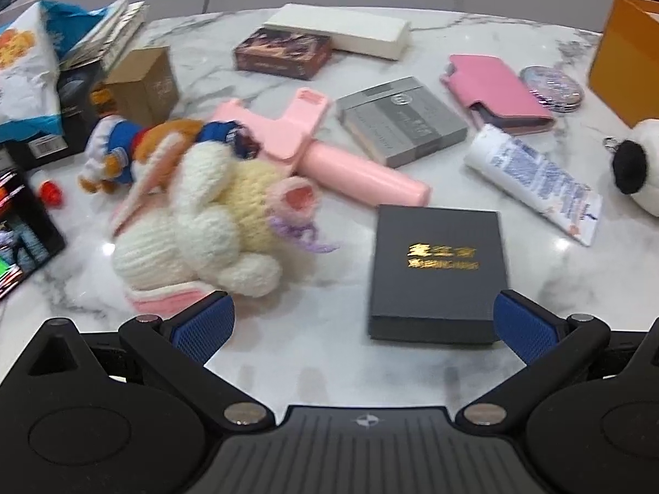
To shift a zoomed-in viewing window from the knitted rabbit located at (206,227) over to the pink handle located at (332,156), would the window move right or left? right
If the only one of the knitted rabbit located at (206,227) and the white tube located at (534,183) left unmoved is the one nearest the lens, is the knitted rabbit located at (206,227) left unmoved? yes
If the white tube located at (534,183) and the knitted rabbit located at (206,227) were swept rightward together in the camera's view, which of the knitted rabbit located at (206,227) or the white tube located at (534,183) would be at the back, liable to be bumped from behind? the knitted rabbit
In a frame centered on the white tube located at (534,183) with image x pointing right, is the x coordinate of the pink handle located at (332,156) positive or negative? negative
